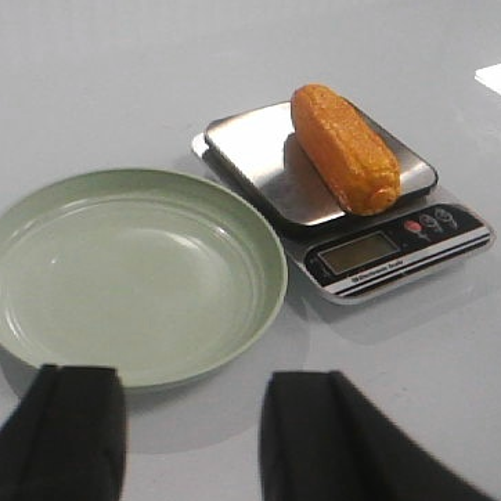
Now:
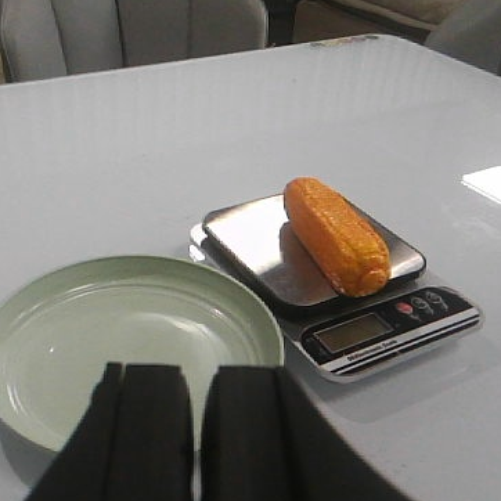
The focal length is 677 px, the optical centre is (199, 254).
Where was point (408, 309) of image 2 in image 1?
[417, 227]
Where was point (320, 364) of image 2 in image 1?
[323, 286]
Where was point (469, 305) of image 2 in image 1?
[480, 223]
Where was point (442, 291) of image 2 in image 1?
[453, 208]
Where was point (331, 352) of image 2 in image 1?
[335, 273]
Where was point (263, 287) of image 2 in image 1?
[266, 204]
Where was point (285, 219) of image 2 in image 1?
[291, 130]
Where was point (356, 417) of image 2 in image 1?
[357, 339]
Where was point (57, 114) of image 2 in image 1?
[50, 6]
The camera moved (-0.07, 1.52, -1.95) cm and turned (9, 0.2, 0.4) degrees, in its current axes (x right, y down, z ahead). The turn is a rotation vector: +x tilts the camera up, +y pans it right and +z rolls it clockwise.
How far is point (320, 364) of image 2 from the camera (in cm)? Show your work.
Same point in image 1: (323, 286)
Lens distortion: small
Corrected for the turn = (323, 286) rotated by (-9, -0.2, -0.4) degrees = (324, 393)
Disparity in y = 393 - 364 = 29 px
Pixels from centre = 393 - 254 = 139 px
Depth = (focal length * move down - pixels from centre * move ahead) / disparity = (677 * 1.52 - 139 * (-1.95)) / 29 = (1029.04 - (-271.05)) / 29 = 1300.09 / 29 = 44.8 cm
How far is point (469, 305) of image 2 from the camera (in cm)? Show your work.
Same point in image 1: (480, 223)
Lens distortion: small
Corrected for the turn = (480, 223) rotated by (-9, -0.2, -0.4) degrees = (479, 328)
Disparity in y = 328 - 305 = 23 px
Pixels from centre = 328 - 254 = 74 px
Depth = (focal length * move down - pixels from centre * move ahead) / disparity = (677 * 1.52 - 74 * (-1.95)) / 23 = (1029.04 - (-144.3)) / 23 = 1173.34 / 23 = 51.0 cm
